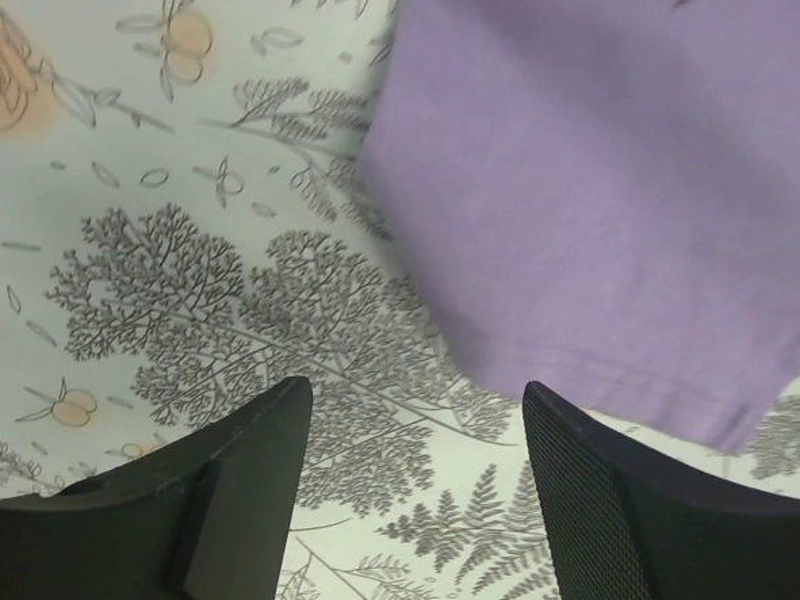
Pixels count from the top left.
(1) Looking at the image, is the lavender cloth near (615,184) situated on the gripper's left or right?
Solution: To reach the lavender cloth near (615,184), the hand has to go right.
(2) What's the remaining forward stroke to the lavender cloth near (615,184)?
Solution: Depth-wise, along the approach, the lavender cloth near (615,184) lies in front of the fingers by 5.8 cm.
